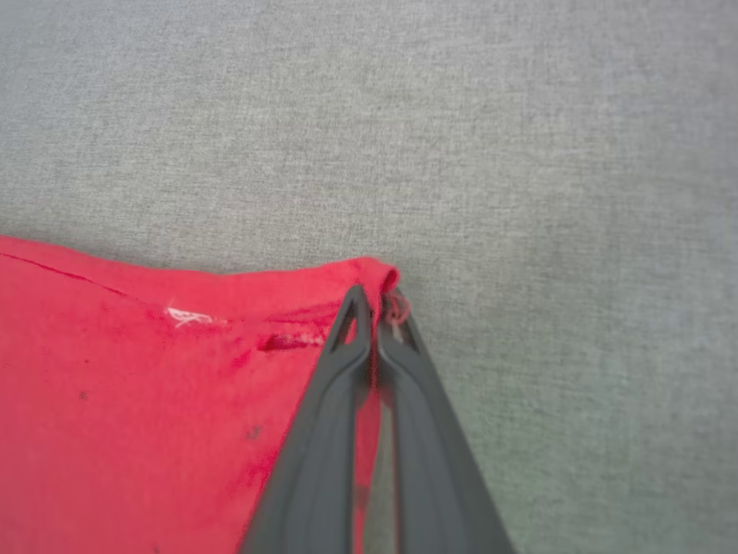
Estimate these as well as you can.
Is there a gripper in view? Yes, a dark gray gripper is in view at the bottom of the photo.
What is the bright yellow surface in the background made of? It's gray, not yellow, and looks like woven fabric.
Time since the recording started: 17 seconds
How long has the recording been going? 17 seconds
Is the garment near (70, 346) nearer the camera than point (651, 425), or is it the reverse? Point (651, 425)
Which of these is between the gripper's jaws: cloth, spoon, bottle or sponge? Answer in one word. Cloth
